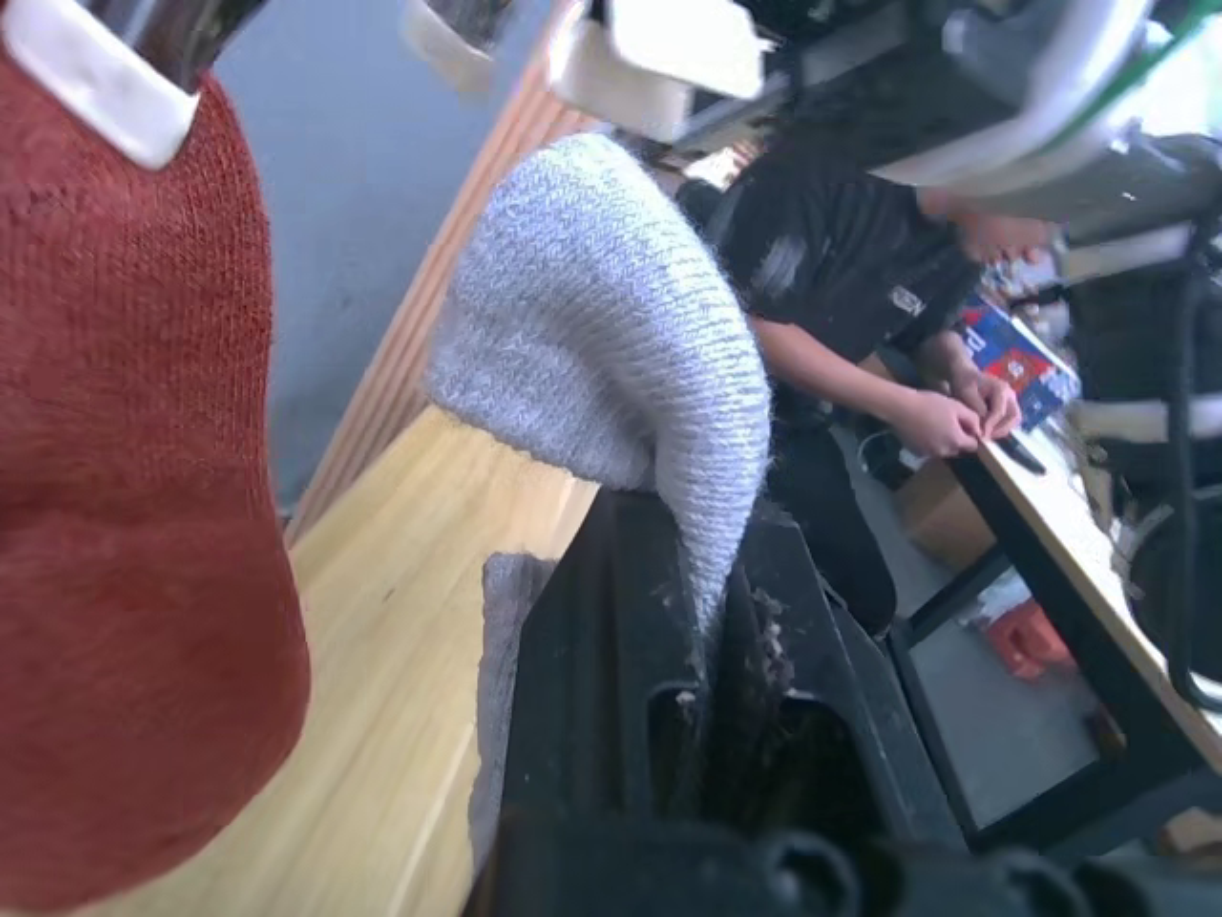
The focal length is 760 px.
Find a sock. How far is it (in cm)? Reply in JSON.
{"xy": [596, 344], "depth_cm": 7.3}
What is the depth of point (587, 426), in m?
0.08
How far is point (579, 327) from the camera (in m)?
0.07
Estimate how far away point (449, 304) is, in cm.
8.0
